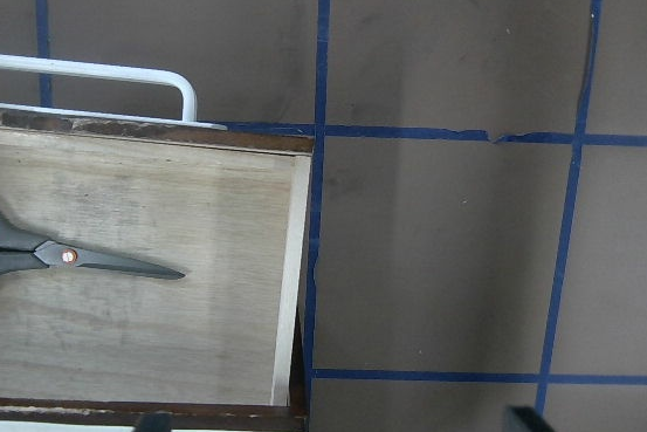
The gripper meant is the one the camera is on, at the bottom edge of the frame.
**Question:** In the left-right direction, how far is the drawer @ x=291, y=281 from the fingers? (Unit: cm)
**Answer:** 1.3 cm left

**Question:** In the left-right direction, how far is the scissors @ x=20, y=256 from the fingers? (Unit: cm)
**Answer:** 19.8 cm left

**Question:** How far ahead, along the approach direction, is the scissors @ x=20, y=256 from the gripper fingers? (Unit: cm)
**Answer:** 21.1 cm

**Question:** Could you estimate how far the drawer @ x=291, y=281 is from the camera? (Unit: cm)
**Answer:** 37.1 cm

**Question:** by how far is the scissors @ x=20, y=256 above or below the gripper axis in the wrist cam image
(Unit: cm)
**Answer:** 1.5 cm up

